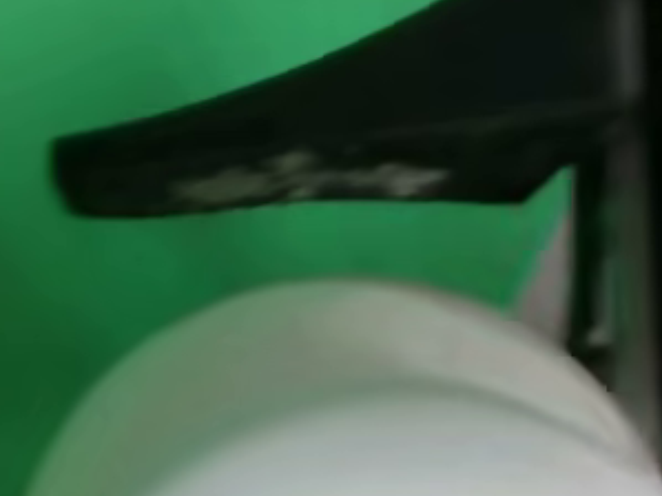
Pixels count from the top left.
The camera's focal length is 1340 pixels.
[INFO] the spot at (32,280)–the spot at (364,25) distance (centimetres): 18
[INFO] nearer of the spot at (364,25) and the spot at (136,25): spot at (136,25)
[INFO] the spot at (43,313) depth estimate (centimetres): 37
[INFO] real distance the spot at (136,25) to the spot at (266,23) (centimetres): 6
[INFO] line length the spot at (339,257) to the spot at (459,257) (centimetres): 9
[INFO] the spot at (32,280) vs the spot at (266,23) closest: spot at (32,280)
